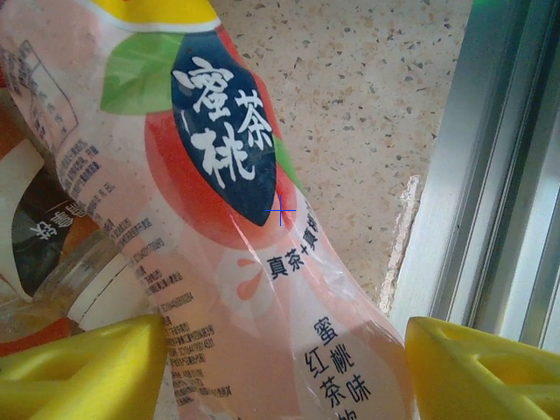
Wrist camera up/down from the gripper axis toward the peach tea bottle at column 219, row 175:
up
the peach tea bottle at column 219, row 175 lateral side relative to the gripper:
left
